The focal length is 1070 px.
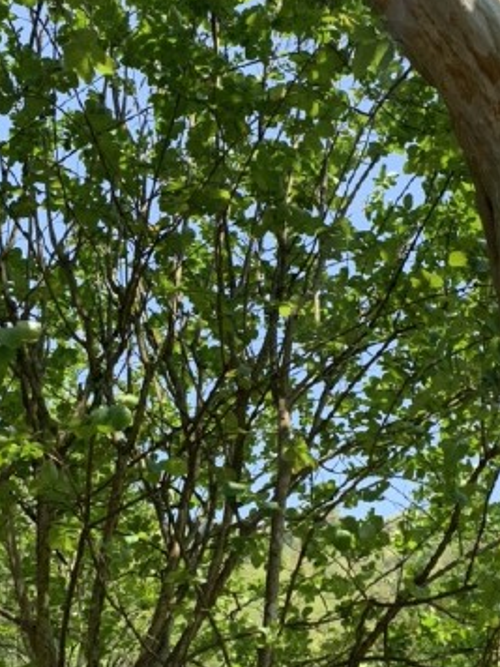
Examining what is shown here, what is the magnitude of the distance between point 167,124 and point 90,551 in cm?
179

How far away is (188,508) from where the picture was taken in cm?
479

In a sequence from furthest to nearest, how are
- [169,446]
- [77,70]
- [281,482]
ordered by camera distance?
[169,446], [281,482], [77,70]

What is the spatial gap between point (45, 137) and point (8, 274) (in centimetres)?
60

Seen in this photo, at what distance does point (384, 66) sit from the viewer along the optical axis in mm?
4731

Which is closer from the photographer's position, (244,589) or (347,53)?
(347,53)

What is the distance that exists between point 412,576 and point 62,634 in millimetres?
1527

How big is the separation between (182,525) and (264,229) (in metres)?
1.37

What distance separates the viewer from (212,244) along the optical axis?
5.41 metres

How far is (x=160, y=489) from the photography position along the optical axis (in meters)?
4.60

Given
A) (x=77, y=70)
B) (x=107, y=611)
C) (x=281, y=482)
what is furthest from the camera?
(x=107, y=611)

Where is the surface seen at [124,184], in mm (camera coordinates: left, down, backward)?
(531, -637, -4648)

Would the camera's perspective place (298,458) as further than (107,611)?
No

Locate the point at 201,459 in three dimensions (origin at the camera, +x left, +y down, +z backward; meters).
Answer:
(0.23, 0.60, -5.12)

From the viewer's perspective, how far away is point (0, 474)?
3.78 meters

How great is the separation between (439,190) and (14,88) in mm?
1903

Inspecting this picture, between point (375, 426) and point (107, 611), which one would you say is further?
point (107, 611)

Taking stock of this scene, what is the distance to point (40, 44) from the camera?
15.6 ft

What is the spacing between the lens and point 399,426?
4709 millimetres

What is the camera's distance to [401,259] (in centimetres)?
469

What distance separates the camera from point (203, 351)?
4920 millimetres

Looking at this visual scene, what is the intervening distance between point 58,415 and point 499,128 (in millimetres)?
3363

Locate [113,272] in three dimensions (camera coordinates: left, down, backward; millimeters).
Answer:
(619, -277, -4963)
